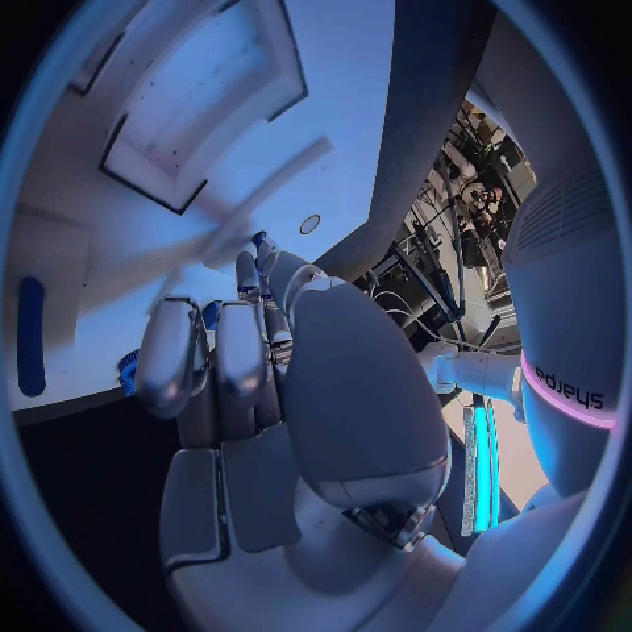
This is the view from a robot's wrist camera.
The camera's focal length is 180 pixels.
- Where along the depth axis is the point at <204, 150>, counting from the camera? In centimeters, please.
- Its depth is about 4.8 cm.
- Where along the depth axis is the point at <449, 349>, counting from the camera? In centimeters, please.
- Its depth is about 40.8 cm.
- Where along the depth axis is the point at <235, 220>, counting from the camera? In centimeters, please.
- Its depth is about 10.4 cm.
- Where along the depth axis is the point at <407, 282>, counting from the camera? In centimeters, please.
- Its depth is about 143.8 cm.
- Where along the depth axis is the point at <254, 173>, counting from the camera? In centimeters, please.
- Its depth is about 8.6 cm.
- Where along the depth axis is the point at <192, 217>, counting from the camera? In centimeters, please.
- Its depth is about 8.3 cm.
